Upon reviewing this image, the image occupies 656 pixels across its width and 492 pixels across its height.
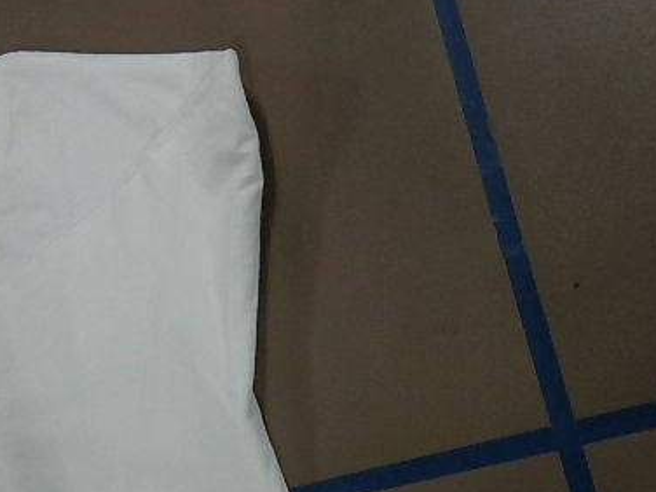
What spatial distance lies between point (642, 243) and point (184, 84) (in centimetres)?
23.9

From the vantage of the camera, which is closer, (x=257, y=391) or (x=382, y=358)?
(x=382, y=358)

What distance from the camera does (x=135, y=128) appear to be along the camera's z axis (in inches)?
16.91

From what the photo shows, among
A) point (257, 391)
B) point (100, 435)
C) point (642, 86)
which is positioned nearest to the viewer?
point (642, 86)

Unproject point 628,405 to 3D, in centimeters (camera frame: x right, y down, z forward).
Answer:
(11.9, 6.3, 31.1)

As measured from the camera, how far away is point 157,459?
392 millimetres

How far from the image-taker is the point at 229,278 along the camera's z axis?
0.384m

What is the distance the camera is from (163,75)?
426 millimetres

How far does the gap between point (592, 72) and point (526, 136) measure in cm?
3.8

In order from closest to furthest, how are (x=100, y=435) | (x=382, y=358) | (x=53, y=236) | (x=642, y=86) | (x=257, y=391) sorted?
(x=642, y=86) < (x=382, y=358) < (x=257, y=391) < (x=100, y=435) < (x=53, y=236)

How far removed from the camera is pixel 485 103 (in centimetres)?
35.1

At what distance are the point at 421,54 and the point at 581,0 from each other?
73mm

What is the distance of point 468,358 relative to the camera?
13.40 inches

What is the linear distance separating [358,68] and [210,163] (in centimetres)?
8.3

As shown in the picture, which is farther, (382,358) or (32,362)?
(32,362)

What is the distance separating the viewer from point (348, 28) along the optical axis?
1.260 feet

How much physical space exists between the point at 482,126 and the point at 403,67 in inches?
1.90

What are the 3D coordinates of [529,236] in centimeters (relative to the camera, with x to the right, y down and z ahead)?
(8.5, -0.4, 33.6)

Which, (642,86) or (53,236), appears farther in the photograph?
(53,236)

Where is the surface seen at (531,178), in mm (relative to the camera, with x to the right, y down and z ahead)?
(86, -29, 339)

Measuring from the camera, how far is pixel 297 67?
0.394 meters

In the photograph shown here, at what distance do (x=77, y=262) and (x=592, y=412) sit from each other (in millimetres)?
269

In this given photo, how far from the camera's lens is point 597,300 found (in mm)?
321
